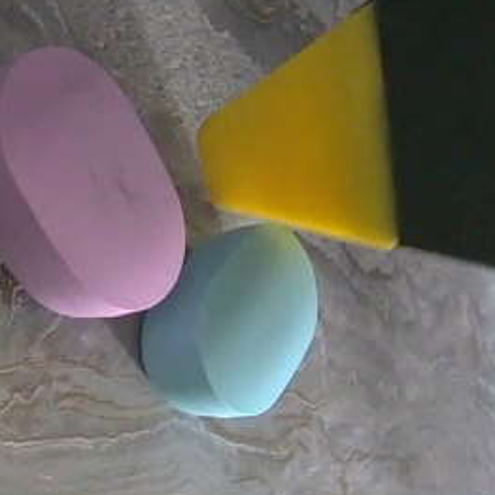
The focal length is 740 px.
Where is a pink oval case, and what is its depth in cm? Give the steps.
Location: (59, 170)
Edges: (3, 69), (131, 311)
Apparent size = √((131 − 3)² + (311 − 69)²) = 274 px
True size ≈ 5.5 cm
Depth = focal length × true size ÷ apparent size = 740 × 5.5 ÷ 274 = 14.9 cm
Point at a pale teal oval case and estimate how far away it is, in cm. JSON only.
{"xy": [227, 341], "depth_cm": 18.5}
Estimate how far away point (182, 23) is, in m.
0.220
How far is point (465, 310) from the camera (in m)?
0.363
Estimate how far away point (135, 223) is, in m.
0.161
